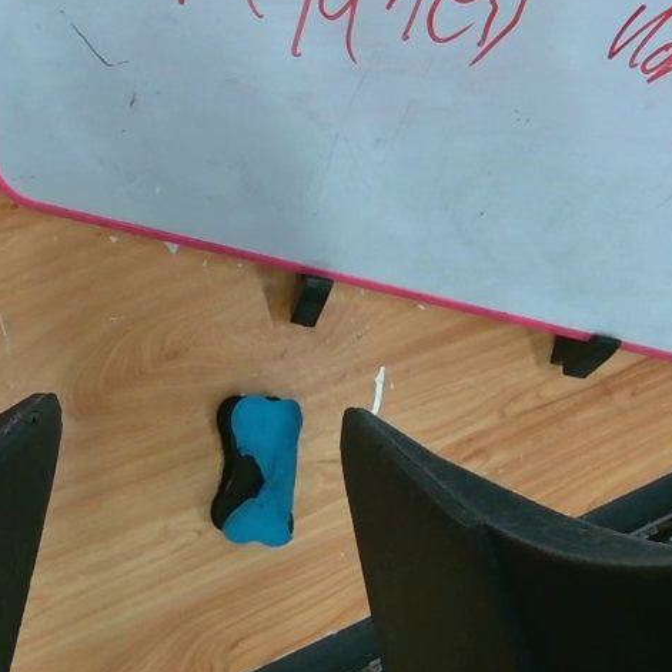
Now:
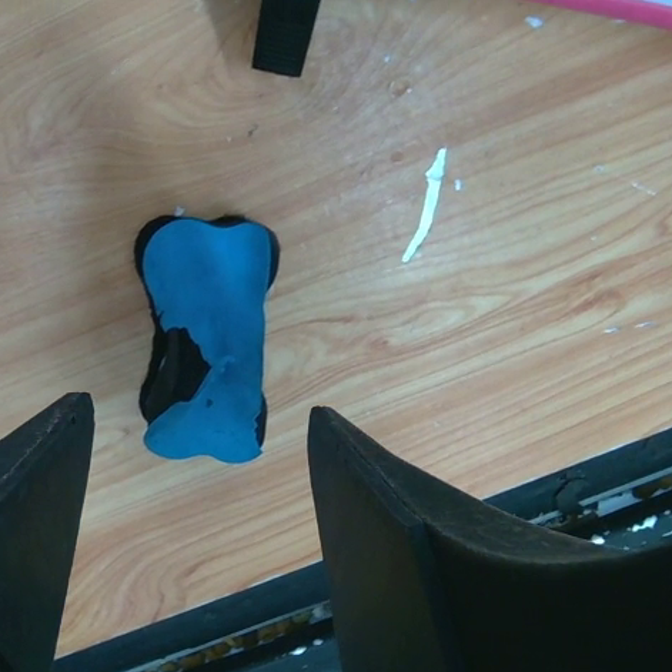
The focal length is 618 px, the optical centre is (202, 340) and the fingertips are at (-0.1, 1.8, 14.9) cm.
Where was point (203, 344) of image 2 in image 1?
[262, 465]
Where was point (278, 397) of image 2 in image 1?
[298, 509]
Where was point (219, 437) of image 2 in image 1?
[266, 528]
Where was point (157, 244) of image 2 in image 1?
[239, 407]
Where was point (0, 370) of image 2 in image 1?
[126, 487]
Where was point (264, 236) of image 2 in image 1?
[296, 406]
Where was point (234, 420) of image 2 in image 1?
[276, 516]
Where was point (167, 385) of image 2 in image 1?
[236, 494]
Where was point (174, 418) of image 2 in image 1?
[242, 513]
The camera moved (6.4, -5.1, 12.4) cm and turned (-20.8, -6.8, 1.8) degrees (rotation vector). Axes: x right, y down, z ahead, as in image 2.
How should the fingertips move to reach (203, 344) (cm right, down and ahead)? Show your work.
In image 1: (262, 465)
Lens distortion: small
Without the rotation = (262, 465) rotated by (20.8, 6.8, -1.8) degrees = (338, 235)
Parallax in x = 338 − 203 = 135 px
Pixels from centre = 338 − 202 = 136 px
Depth = (focal length × move right − pixels from centre × move ahead) ÷ parallax = (618 × 6.4 − 136 × 12.4) ÷ 135 = (3955.2 − 1686.4) ÷ 135 = 2268.8 ÷ 135 = 16.8 cm
Right of the camera = (x − centre x) × depth ÷ focal length = (203 − 202) × 16.8 ÷ 618 = 0.0 cm
Down from the camera = (y − centre y) × depth ÷ focal length = (344 − 340) × 16.8 ÷ 618 = 0.1 cm
Offset = (right, down, depth) − fingertips = (0.0, 0.1, 16.8) − (-0.1, 1.8, 14.9) = (0.1, -1.7, 1.9) cm
Between the fingers? no
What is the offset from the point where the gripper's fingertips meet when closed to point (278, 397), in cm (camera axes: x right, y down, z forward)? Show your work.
In image 1: (298, 509)
Lens distortion: small
Without the rotation = (298, 509) rotated by (20.8, 6.8, -1.8) degrees = (373, 277)
Parallax in y = 277 − 397 = -120 px
Pixels from centre = 277 − 340 = -63 px
Depth = (focal length × move down − pixels from centre × move ahead) ÷ parallax = (618 × (-5.1) − (-63) × 12.4) ÷ (-120) = (-3151.8 − (-781.2)) ÷ (-120) = -2370.6 ÷ (-120) = 19.8 cm
Right of the camera = (x − centre x) × depth ÷ focal length = (278 − 202) × 19.8 ÷ 618 = 2.4 cm
Down from the camera = (y − centre y) × depth ÷ focal length = (397 − 340) × 19.8 ÷ 618 = 1.8 cm
Offset = (right, down, depth) − fingertips = (2.4, 1.8, 19.8) − (-0.1, 1.8, 14.9) = (2.5, 0.0, 4.9) cm
Between the fingers? no
